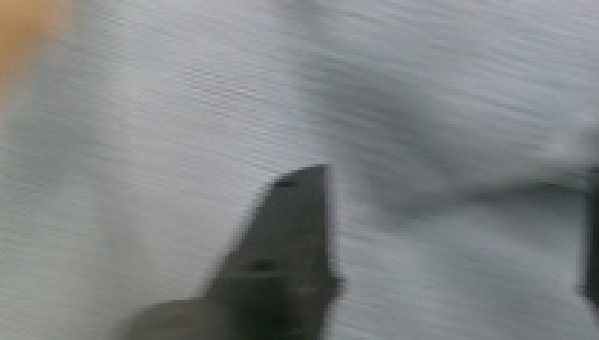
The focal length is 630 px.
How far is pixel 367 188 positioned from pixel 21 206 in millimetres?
136

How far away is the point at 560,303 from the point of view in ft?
0.547

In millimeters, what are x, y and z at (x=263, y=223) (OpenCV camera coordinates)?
(-5, 8, 90)

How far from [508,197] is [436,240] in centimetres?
2.7

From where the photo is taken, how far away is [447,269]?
185mm

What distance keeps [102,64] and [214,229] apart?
0.112 m

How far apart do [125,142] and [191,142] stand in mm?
29

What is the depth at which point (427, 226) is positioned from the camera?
19.6 centimetres

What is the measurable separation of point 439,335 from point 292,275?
112 mm

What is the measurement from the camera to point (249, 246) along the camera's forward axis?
8.3cm

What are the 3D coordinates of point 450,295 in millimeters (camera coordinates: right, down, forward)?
(45, 37, 180)

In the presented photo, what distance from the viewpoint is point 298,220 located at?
8.9 centimetres

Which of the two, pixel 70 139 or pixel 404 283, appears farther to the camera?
pixel 70 139

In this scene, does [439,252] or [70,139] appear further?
[70,139]

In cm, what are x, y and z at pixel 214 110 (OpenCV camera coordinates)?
(-3.2, -2.3, 25.1)

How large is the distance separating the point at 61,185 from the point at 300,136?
0.097m

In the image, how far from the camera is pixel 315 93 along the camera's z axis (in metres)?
0.236

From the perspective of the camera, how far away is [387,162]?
211 mm

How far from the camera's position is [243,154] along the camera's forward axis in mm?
235

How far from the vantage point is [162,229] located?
0.229 metres
